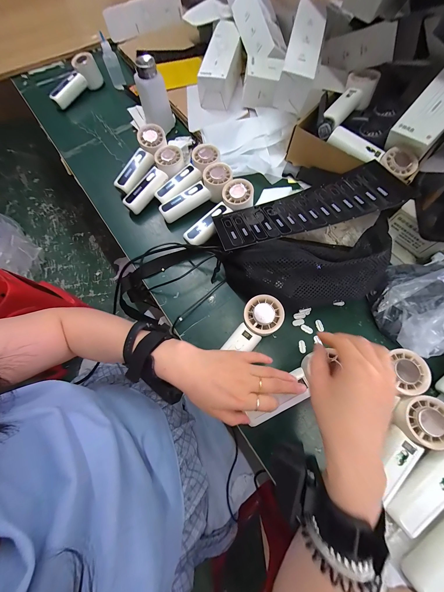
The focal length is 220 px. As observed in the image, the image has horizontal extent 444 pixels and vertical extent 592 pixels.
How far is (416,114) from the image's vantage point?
360 mm

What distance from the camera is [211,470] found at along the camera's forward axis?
15.34 inches

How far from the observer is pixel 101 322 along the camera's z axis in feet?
1.038

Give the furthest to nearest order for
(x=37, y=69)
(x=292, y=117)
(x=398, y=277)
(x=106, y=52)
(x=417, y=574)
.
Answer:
(x=37, y=69) > (x=106, y=52) > (x=292, y=117) > (x=398, y=277) > (x=417, y=574)

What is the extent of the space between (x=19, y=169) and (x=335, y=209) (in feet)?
6.363

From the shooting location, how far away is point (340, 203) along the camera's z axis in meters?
0.364

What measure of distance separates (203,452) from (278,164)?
608 millimetres

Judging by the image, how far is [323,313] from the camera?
1.216ft

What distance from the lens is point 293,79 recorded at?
40.7cm

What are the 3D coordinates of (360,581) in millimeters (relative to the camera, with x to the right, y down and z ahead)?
(109, 226, 172)

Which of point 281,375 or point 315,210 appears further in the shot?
point 315,210

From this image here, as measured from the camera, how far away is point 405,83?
0.474 meters

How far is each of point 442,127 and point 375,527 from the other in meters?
0.530

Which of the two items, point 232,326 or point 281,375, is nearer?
point 281,375

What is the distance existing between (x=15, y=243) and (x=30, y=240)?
0.479 feet

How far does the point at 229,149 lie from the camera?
1.623 feet

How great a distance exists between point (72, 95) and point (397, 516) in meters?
1.066

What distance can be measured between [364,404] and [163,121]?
0.690m

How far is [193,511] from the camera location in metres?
0.334

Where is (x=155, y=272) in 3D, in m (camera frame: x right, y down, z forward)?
(-0.123, -0.043, 0.404)

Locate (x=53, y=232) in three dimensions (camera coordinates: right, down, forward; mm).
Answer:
(-994, -377, 1284)

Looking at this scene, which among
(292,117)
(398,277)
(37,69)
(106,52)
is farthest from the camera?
(37,69)
